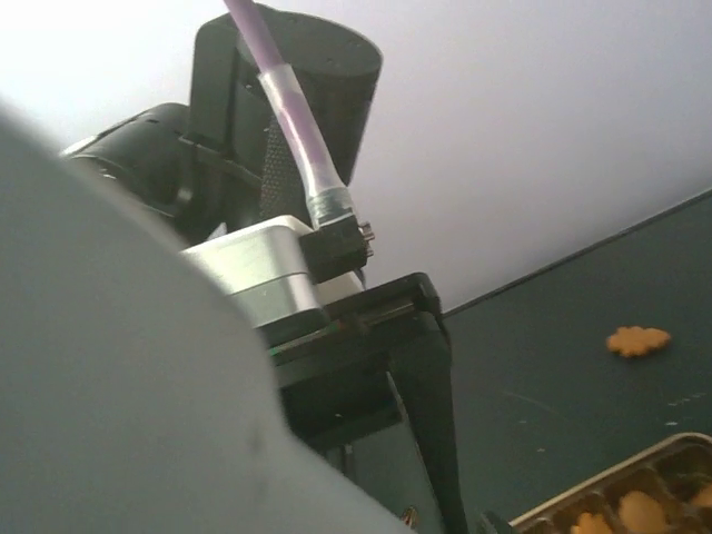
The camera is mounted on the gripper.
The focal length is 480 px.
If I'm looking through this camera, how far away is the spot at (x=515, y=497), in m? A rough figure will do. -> 0.42 m
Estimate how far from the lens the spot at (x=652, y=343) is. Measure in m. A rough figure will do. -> 0.47 m
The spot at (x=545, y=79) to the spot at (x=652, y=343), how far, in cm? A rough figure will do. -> 35 cm
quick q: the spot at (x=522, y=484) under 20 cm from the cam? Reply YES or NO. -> NO
